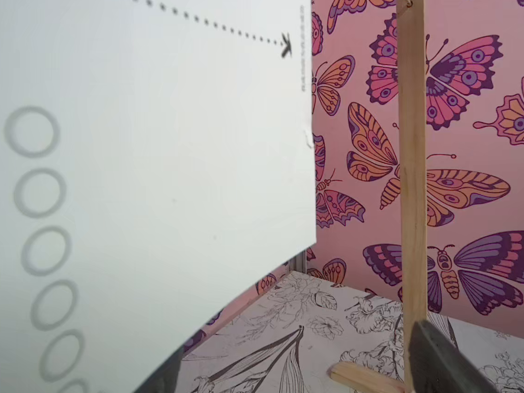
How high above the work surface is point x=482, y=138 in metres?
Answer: 0.303 metres.
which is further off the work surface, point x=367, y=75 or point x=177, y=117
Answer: Point x=367, y=75.
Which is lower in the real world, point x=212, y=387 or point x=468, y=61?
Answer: Point x=212, y=387.
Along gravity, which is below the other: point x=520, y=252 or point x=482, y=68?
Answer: Point x=520, y=252.
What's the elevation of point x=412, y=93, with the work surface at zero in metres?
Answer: 0.368 metres.
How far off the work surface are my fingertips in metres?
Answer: 0.286 metres.
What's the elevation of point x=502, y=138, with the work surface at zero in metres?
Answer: 0.304 metres.
